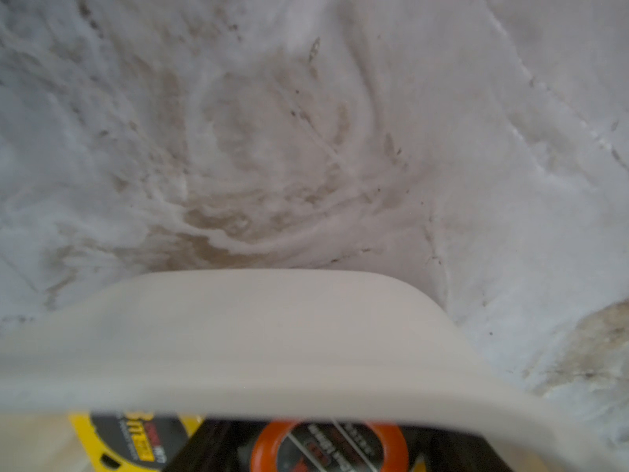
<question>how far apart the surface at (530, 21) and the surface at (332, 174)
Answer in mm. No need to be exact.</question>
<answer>67</answer>
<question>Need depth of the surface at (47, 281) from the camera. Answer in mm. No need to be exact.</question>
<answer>109</answer>
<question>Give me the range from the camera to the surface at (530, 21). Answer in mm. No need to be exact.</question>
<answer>70</answer>
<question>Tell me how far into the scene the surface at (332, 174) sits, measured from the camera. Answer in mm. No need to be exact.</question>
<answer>87</answer>
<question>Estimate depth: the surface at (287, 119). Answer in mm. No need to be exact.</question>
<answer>84</answer>
